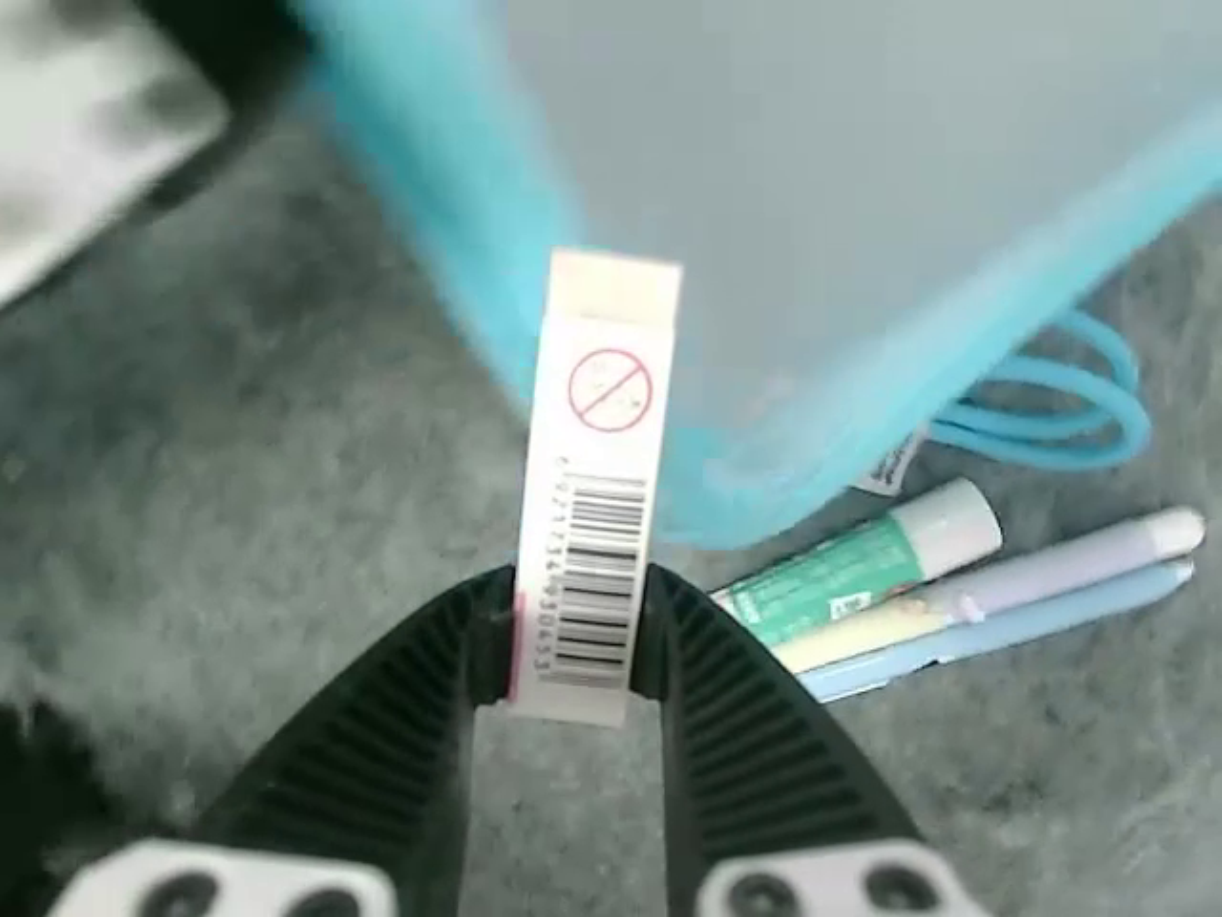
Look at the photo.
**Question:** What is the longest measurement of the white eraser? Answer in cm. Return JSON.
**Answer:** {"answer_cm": 6.5}

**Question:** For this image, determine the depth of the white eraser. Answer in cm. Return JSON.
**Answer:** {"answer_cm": 11.6}

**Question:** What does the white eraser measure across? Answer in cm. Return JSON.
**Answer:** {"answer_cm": 1.7}

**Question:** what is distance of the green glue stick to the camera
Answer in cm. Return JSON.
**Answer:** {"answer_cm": 22.5}

